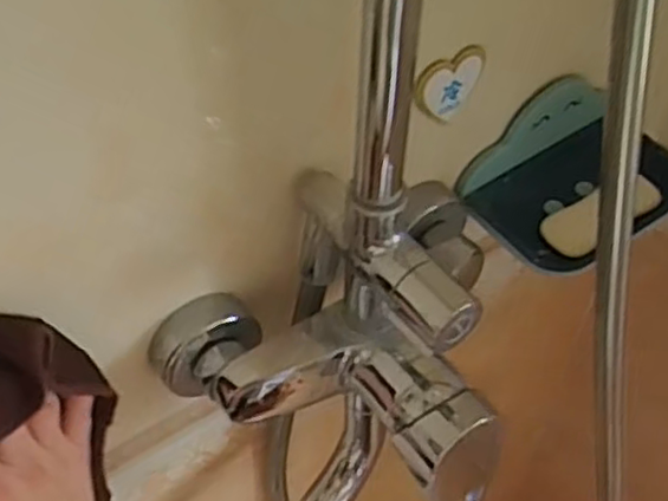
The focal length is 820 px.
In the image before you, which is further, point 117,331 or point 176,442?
point 176,442

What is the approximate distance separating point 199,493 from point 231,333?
7.61 inches

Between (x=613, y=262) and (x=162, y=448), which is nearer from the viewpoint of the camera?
(x=613, y=262)

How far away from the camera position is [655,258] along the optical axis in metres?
0.702

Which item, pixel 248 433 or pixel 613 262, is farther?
pixel 248 433

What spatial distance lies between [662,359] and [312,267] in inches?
18.60

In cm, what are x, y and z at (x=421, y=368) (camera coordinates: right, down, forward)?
(4.4, 6.0, 41.4)

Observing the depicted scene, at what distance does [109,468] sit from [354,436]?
0.151m

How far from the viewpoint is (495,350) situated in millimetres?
762

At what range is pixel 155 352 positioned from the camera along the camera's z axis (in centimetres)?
42.7

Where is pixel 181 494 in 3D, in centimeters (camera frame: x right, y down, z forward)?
(-10.3, 16.5, 55.3)

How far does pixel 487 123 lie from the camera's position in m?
0.500

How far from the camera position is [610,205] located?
1.152 ft

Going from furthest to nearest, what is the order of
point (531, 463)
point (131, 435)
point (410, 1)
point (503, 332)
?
1. point (531, 463)
2. point (503, 332)
3. point (131, 435)
4. point (410, 1)

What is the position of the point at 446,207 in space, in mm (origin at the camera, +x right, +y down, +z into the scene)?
(67, -26, 487)

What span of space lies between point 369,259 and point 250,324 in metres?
0.104

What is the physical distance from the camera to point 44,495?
0.381 metres

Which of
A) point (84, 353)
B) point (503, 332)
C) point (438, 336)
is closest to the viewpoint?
point (438, 336)

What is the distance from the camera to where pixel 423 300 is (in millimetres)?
357

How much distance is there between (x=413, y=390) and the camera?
1.365ft

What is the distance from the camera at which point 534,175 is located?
1.727 ft

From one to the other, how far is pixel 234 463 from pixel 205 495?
0.033m

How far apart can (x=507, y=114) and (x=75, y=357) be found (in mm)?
286
